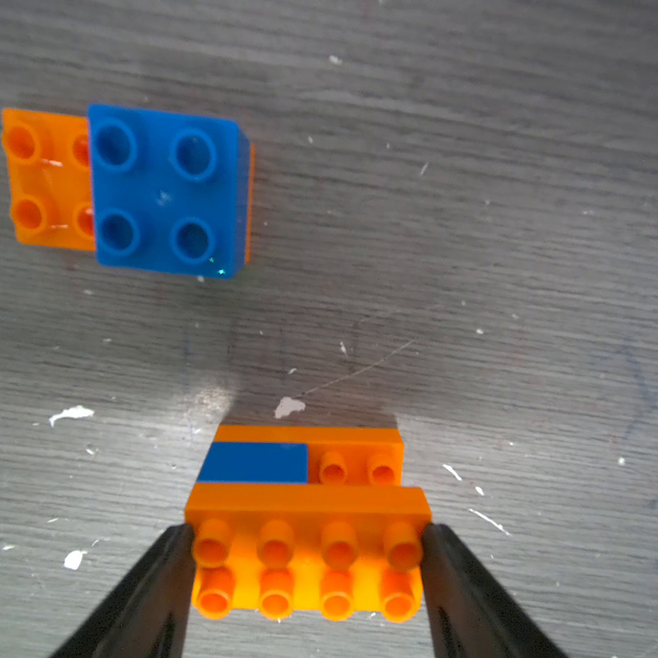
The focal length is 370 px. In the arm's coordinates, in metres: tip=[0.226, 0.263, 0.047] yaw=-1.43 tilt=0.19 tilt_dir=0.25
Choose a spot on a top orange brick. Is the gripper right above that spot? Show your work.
Top orange brick: at (309, 576)
Where the gripper would land: (323, 541)
Gap right in the picture: about -0.003 m
Gap up in the picture: about -0.006 m
Picture right, in the arm's axes = (cos(yaw), sin(yaw)) = (cos(-1.43), sin(-1.43)) = (0.140, -0.990)
Picture up, in the arm's axes = (-sin(yaw), cos(yaw)) = (0.990, 0.140)
Move = gap right * picture right + gap up * picture up = -0.003 * (0.140, -0.990) + (-0.006) * (0.990, 0.140) = (-0.006, 0.002) m
New position = tip + move = (0.226, 0.263) + (-0.006, 0.002) = (0.220, 0.265) m
Length of the move = sqrt((-0.006)^2 + 0.002^2) = 0.006 m
Lined up (within 0.02 m)? 0.006 < 0.02, so yes
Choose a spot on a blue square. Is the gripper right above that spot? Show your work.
Blue square: at (163, 188)
Where the gripper would land: (323, 541)
Gap right in the picture: about -0.035 m
Gap up in the picture: about 0.080 m
Picture right, in the arm's axes = (cos(yaw), sin(yaw)) = (cos(-1.43), sin(-1.43)) = (0.140, -0.990)
Picture up, in the arm's axes = (-sin(yaw), cos(yaw)) = (0.990, 0.140)
Move = gap right * picture right + gap up * picture up = -0.035 * (0.140, -0.990) + 0.080 * (0.990, 0.140) = (0.074, 0.046) m
New position = tip + move = (0.226, 0.263) + (0.074, 0.046) = (0.300, 0.309) m
Length of the move = sqrt(0.074^2 + 0.046^2) = 0.087 m
Lined up (within 0.02 m)? 0.087 >= 0.02, so no
